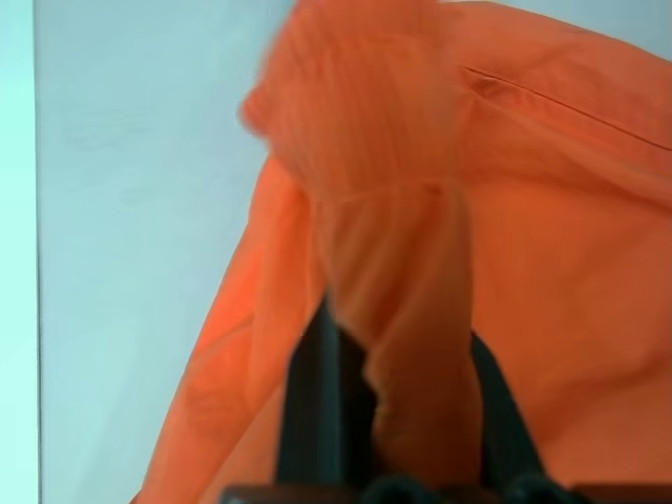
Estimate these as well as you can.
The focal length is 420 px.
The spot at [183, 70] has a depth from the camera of 278 mm.
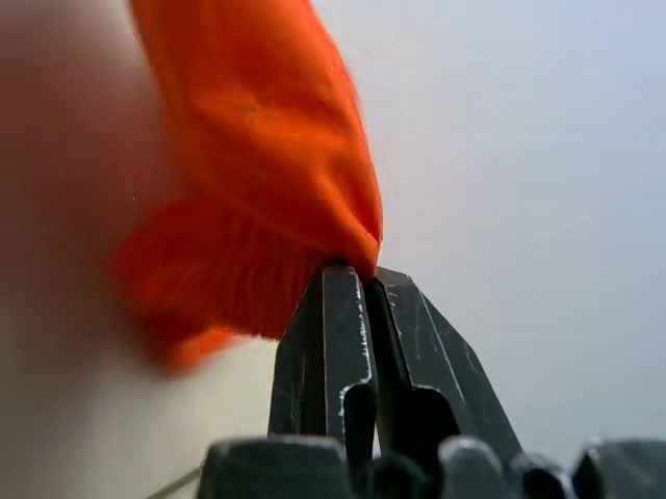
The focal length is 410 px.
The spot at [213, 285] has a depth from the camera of 114 mm.
